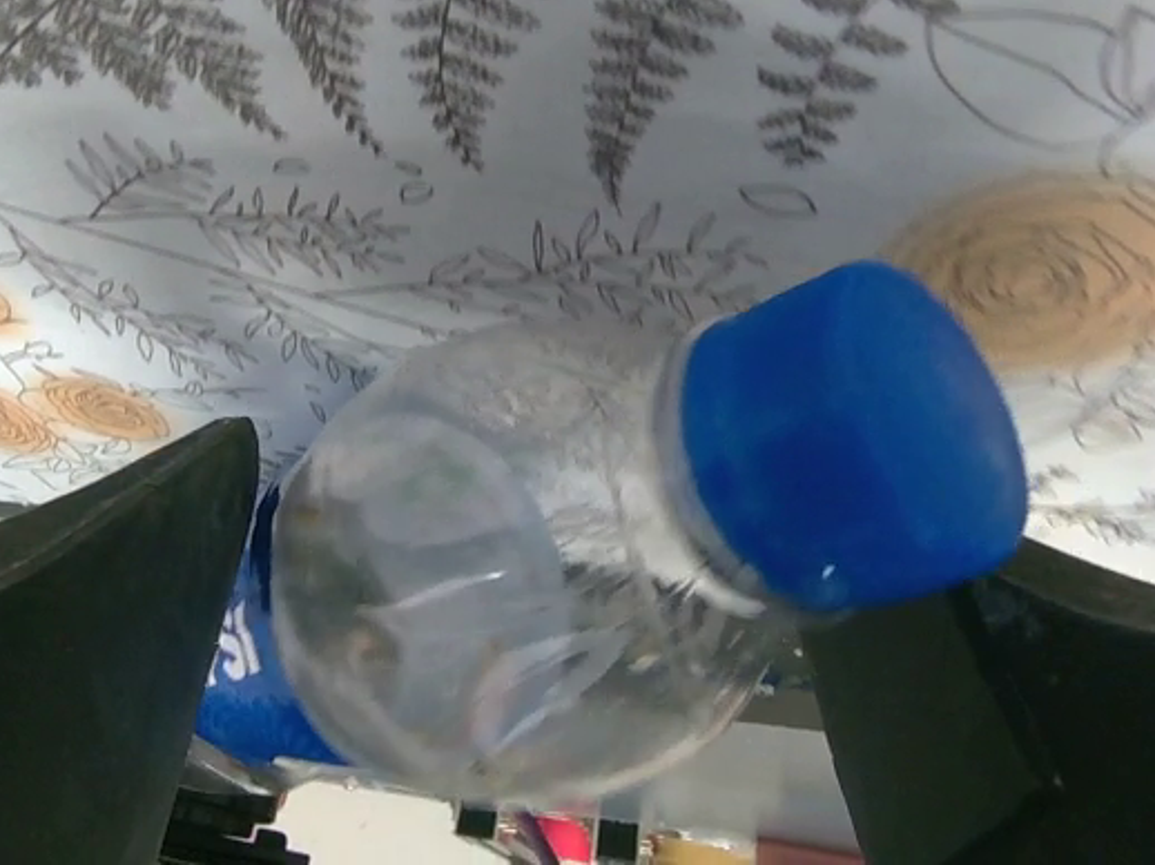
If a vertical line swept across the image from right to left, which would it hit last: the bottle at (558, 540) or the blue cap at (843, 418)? the bottle
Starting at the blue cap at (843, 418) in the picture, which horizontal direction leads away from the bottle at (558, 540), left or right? right
